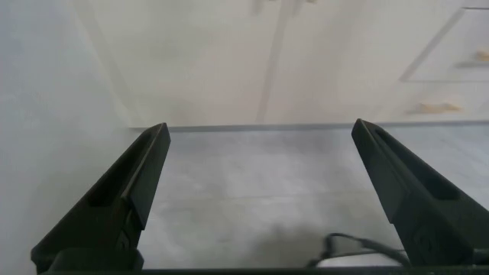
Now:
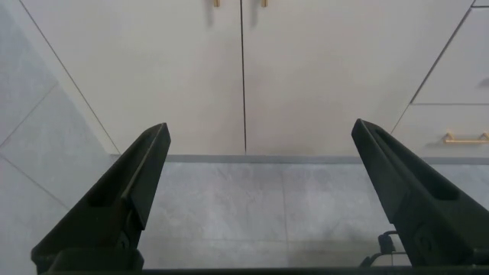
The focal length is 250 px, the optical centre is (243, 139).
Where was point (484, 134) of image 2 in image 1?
[447, 104]
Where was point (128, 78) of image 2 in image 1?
[168, 58]
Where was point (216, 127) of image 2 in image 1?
[238, 101]
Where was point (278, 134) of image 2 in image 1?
[290, 106]
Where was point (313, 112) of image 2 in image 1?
[324, 88]
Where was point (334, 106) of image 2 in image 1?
[342, 83]
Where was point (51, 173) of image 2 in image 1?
[98, 150]
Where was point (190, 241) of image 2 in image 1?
[217, 200]
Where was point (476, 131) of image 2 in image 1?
[442, 101]
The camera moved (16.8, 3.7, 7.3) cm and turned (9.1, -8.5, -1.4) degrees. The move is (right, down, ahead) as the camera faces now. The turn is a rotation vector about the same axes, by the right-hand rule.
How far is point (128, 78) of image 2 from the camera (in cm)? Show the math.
Match in image 1: (168, 58)
Lens distortion: small
Corrected for the turn = (168, 58) rotated by (-9.1, 8.5, 1.4) degrees = (210, 101)
Parallax in x = 210 − 128 = 82 px
Pixels from centre = 210 − 243 = -33 px
Depth = (focal length × move right − pixels from centre × move ahead) / parallax = (250 × 16.8 − (-33) × 7.3) / 82 = (4200 − (-240.9)) / 82 = 4440.9 / 82 = 54.2 cm
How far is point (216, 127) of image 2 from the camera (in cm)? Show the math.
Match in image 1: (238, 101)
Lens distortion: small
Corrected for the turn = (238, 101) rotated by (-9.1, 8.5, 1.4) degrees = (276, 141)
Parallax in x = 276 − 216 = 60 px
Pixels from centre = 276 − 243 = 33 px
Depth = (focal length × move right − pixels from centre × move ahead) / parallax = (250 × 16.8 − 33 × 7.3) / 60 = (4200 − 240.9) / 60 = 3959.1 / 60 = 66.0 cm
